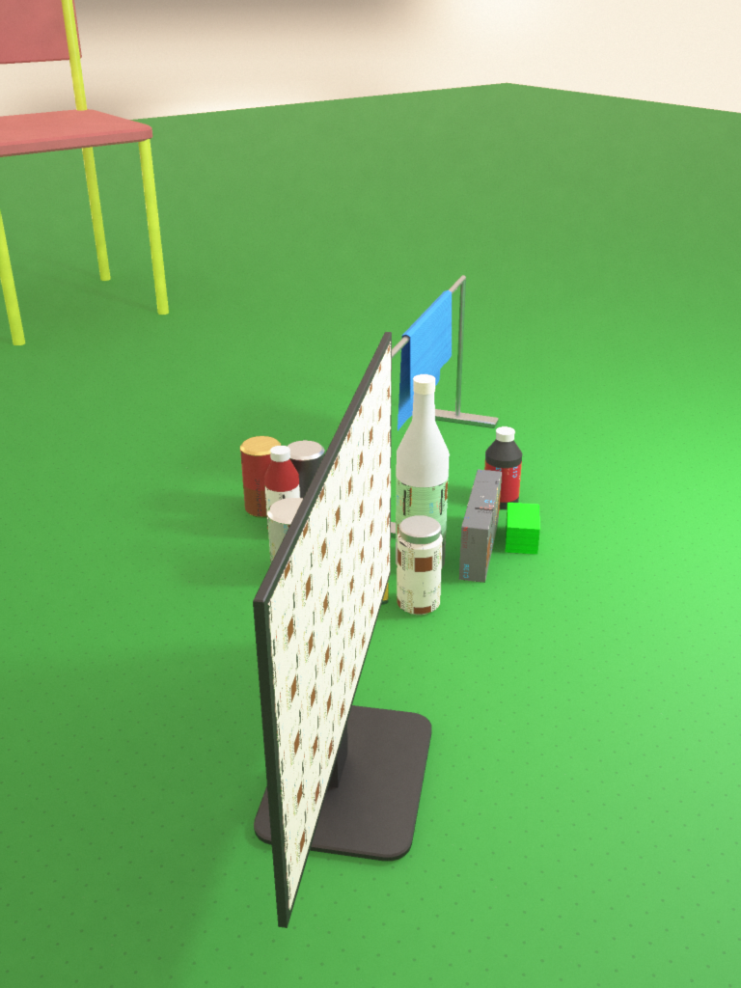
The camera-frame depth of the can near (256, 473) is 1.56 m.
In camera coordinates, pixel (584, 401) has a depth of 2.02 m.
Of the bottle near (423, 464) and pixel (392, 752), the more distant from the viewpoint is the bottle near (423, 464).
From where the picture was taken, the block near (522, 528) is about 1.49 m away.
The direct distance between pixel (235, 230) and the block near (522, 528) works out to 2.16 m.
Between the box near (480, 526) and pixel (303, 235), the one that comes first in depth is the box near (480, 526).
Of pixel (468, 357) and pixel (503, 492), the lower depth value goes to pixel (503, 492).
